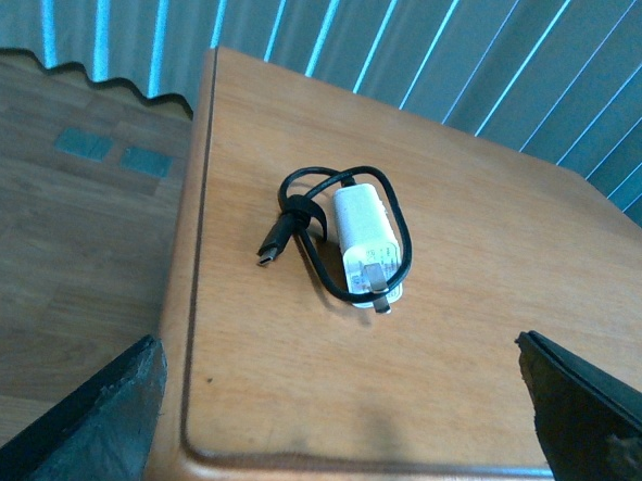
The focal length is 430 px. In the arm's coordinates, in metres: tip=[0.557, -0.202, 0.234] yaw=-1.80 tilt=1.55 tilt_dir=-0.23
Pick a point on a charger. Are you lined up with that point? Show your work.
Charger: at (365, 244)
Going straight down, the gripper lands at: (265, 473)
Offset right in the picture: about 0.025 m
Offset up in the picture: about 0.086 m
Picture right, in the arm's axes = (cos(yaw), sin(yaw)) = (cos(-1.80), sin(-1.80)) = (-0.227, -0.974)
Picture up, in the arm's axes = (-sin(yaw), cos(yaw)) = (0.974, -0.227)
Move = offset right * picture right + offset up * picture up = 0.025 * (-0.227, -0.974) + 0.086 * (0.974, -0.227) = (0.078, -0.044) m
New position = tip + move = (0.557, -0.202) + (0.078, -0.044) = (0.635, -0.246) m
Length of the move = sqrt(0.078^2 + (-0.044)^2) = 0.090 m
Lined up (within 0.02 m)? 0.090 >= 0.02, so no
